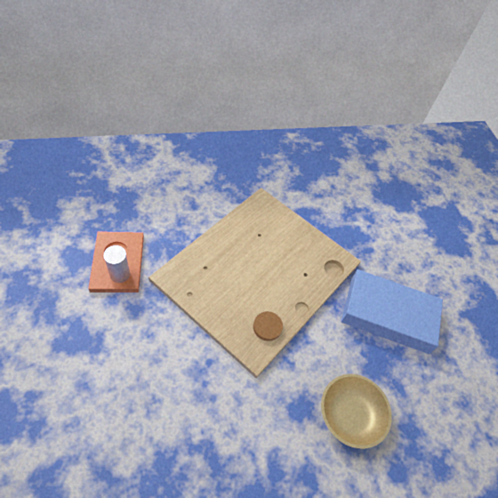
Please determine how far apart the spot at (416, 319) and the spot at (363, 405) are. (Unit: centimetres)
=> ~12 centimeters
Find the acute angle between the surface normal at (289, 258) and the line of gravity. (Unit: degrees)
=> ~0°
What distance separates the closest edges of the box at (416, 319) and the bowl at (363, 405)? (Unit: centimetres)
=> ~7 centimeters
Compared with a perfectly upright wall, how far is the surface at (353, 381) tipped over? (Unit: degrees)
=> ~33°
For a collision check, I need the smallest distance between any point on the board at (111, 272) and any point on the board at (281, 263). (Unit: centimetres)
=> ~1 centimeter
